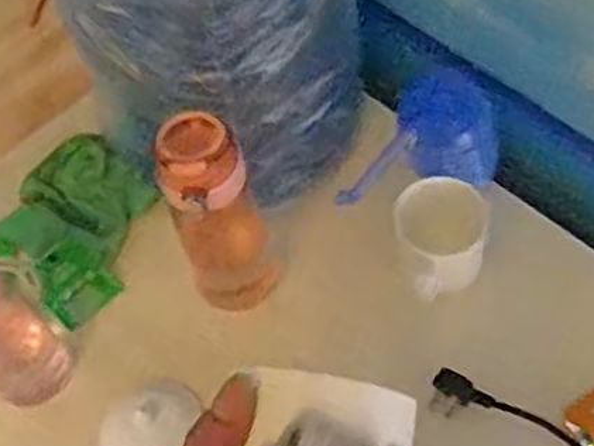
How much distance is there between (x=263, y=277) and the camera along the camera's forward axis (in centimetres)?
86.4

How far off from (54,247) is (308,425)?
0.623 m

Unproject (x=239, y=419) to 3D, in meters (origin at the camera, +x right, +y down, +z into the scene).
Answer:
(-0.023, 0.078, 0.359)

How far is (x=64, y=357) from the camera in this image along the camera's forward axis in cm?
84.3

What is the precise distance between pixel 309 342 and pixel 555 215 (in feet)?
0.901

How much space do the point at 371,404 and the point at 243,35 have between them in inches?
16.06

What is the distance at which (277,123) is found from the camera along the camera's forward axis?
801 mm

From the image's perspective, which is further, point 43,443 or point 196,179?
point 43,443

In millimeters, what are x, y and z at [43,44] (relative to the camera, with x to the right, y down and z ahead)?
(-472, -334, 1683)

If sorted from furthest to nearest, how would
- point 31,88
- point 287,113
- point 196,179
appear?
point 31,88, point 287,113, point 196,179

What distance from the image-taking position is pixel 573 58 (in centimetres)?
81.2

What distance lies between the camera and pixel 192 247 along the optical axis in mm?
833

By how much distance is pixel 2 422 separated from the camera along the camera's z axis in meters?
1.044

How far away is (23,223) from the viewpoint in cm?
92.1

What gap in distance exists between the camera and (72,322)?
890 millimetres

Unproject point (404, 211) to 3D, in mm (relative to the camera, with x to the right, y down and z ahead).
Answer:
(99, -11, 810)

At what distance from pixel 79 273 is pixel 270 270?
0.193m

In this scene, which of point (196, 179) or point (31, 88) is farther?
point (31, 88)

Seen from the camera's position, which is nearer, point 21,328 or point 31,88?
point 21,328

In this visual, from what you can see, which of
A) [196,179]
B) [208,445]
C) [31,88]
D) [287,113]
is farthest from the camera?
[31,88]

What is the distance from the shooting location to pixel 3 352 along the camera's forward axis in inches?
31.91

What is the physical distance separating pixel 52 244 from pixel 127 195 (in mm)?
87

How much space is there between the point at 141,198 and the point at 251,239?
15.6cm
